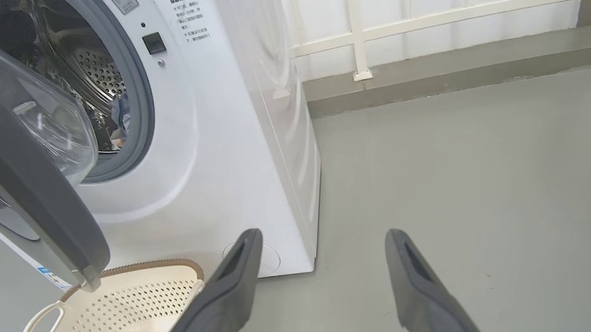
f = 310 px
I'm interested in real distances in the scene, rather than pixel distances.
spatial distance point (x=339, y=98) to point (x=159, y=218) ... 79.0 cm.
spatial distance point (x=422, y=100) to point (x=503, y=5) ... 40.4 cm.
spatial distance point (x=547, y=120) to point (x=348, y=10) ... 69.5 cm.
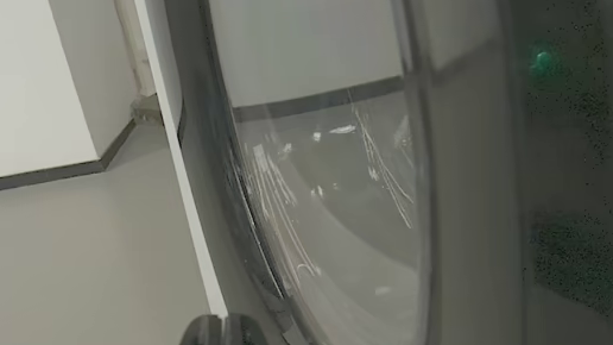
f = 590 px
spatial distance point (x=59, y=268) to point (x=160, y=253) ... 19.9 cm.
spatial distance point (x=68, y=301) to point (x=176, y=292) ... 20.3 cm.
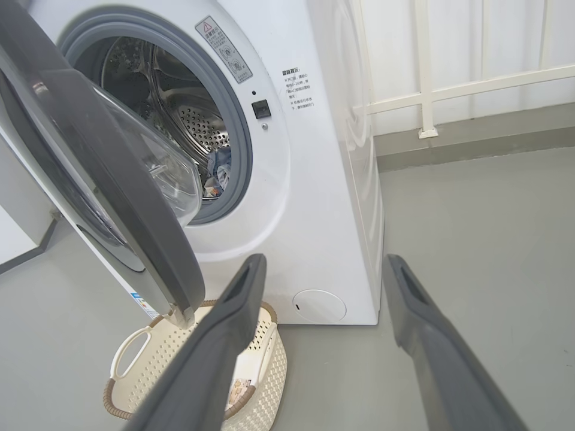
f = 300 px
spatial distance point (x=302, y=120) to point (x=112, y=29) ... 26.4 cm.
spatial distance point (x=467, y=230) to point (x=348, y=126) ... 51.0 cm.
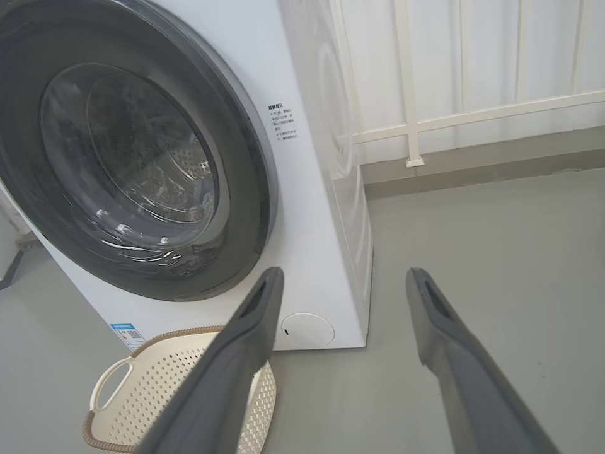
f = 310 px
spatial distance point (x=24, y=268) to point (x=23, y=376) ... 95.9 cm.
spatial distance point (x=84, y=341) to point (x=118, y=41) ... 88.4 cm.
